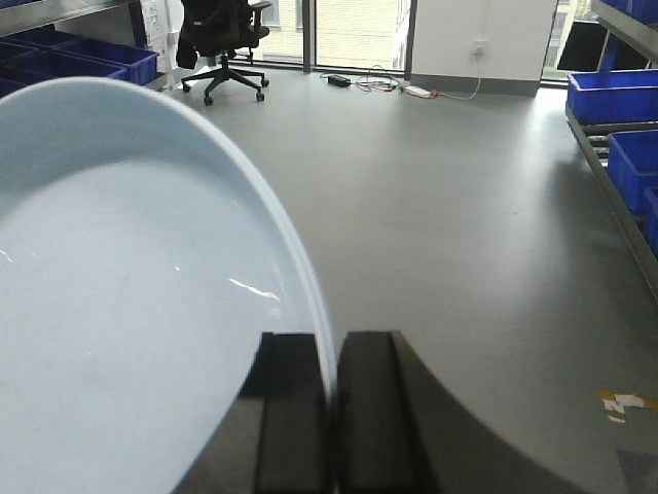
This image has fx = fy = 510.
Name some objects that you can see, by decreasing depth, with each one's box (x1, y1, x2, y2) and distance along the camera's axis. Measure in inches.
- black power adapter: [327, 74, 352, 87], 155.3 in
- black office chair: [177, 0, 271, 106], 131.5 in
- blue plastic bin: [58, 39, 157, 85], 116.0 in
- blue plastic bin: [6, 51, 125, 80], 110.7 in
- blue plastic bin: [566, 70, 658, 125], 100.1 in
- blue plastic bin: [608, 131, 658, 215], 70.1 in
- metal shelf: [566, 108, 658, 302], 63.3 in
- blue plastic bin: [644, 187, 658, 255], 63.1 in

